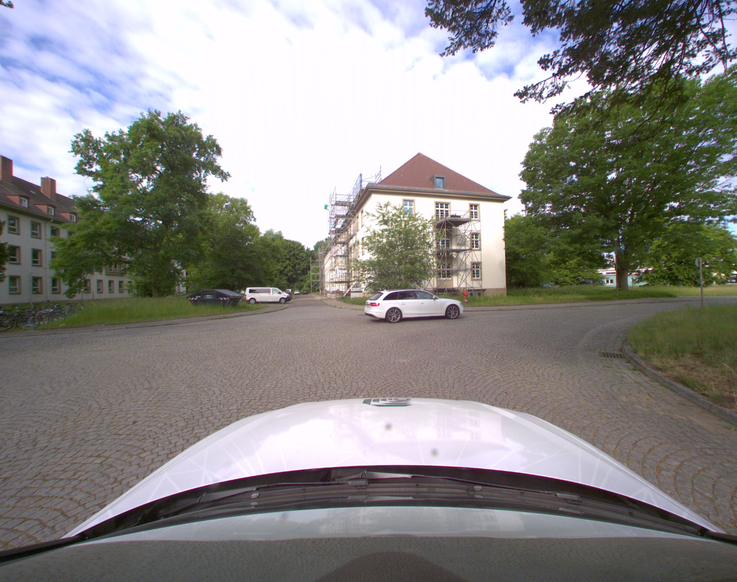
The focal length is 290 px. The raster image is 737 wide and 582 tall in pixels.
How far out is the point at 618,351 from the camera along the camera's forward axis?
6.71m

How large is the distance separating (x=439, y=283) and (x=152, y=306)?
2593 cm

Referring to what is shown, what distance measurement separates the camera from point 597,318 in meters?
12.4

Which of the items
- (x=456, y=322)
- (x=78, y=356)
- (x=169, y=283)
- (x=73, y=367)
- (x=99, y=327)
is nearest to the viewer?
(x=73, y=367)

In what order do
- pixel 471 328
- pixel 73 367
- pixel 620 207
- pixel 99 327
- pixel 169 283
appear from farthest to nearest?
pixel 169 283, pixel 620 207, pixel 99 327, pixel 471 328, pixel 73 367

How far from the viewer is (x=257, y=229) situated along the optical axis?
58904 mm

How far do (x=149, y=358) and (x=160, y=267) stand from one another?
108 ft

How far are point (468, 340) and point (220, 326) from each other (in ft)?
33.0

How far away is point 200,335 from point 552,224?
27.4 meters

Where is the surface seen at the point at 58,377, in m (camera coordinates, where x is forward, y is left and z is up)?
(5.73, 5.68, -1.56)

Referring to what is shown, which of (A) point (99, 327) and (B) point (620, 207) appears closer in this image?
(A) point (99, 327)

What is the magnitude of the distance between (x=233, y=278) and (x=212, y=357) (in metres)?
44.9

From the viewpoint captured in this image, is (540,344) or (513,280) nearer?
(540,344)

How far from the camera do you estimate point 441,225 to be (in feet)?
108

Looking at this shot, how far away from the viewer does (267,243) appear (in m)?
62.9

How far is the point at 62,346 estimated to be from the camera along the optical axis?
9.20 meters

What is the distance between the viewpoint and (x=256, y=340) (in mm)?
8975

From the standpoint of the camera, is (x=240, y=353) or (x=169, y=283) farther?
(x=169, y=283)

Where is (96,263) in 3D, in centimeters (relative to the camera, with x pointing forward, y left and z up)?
(3057, 2685, 269)

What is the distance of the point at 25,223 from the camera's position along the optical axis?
125ft

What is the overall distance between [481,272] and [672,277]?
3512 centimetres

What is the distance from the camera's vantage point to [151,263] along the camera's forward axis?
107 ft

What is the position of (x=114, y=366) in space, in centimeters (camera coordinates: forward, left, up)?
(643, 526, -154)
